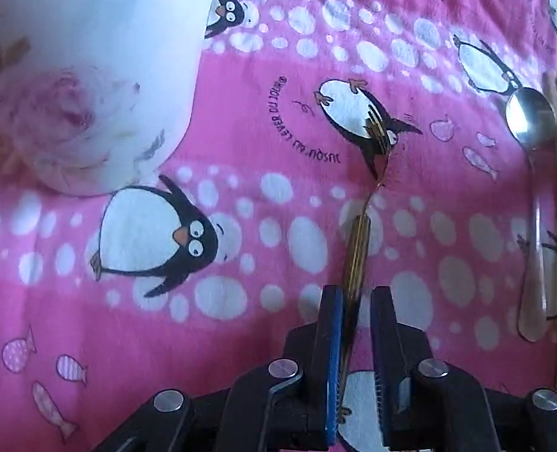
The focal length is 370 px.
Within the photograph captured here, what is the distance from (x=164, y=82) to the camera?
11.6 centimetres

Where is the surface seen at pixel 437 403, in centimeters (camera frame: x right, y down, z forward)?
(3.1, 3.7, 6.5)

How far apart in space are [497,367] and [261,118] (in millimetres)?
153

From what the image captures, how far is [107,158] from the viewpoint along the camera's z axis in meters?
0.125

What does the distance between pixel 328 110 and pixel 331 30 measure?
65mm

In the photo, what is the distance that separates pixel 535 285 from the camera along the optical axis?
0.467ft

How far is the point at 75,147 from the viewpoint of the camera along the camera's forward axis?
111 mm

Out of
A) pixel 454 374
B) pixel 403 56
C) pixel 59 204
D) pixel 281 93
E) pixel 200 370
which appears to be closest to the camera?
pixel 454 374

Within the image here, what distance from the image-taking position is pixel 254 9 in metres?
0.197

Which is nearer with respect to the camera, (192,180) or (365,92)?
(192,180)

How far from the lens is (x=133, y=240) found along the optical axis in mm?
137

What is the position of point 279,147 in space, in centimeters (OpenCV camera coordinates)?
(0.0, -3.4, 16.1)

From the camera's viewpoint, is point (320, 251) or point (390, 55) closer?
point (320, 251)

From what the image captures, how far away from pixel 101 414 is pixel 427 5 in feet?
0.925

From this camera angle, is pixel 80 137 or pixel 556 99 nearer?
pixel 80 137

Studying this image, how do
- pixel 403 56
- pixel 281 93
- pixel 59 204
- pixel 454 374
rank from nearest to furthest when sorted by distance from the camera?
pixel 454 374, pixel 59 204, pixel 281 93, pixel 403 56

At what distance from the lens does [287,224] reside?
146 mm

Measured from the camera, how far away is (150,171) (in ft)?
0.498

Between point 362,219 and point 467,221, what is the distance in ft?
0.172

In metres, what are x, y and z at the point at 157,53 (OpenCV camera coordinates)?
(-0.039, -0.051, 0.099)

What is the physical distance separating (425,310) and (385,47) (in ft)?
0.506

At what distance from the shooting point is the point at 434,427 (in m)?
0.062
